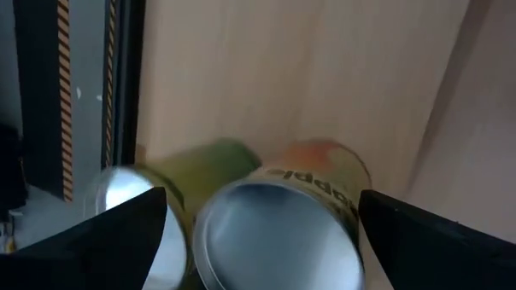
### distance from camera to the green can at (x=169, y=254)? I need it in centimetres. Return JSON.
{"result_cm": 11.9}

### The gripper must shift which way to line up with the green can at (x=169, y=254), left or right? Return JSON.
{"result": "left"}

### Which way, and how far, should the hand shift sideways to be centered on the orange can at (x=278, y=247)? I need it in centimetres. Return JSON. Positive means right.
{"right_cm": 0.2}

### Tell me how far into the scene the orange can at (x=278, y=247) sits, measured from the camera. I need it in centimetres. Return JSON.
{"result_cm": 10.2}

